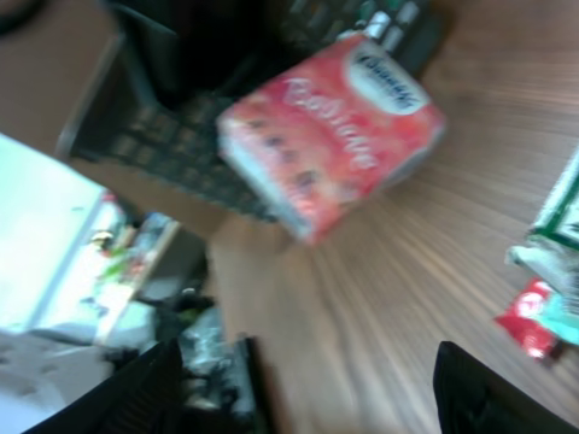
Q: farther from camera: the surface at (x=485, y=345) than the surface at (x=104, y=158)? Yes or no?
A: no
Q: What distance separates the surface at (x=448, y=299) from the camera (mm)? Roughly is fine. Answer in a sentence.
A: Looking through the camera, the surface at (x=448, y=299) is about 274 mm away.
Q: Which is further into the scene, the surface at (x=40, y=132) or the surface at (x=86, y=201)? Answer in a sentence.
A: Ranking the surface at (x=40, y=132) and the surface at (x=86, y=201) by depth, the farther comes out as the surface at (x=86, y=201).
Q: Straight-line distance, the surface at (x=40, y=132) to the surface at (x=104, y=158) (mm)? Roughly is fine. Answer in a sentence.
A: The straight-line distance between the surface at (x=40, y=132) and the surface at (x=104, y=158) is 327 mm.
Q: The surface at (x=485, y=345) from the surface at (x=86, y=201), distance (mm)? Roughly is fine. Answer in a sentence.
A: In the real scene, the surface at (x=485, y=345) and the surface at (x=86, y=201) are separated by 2452 mm, point to point.
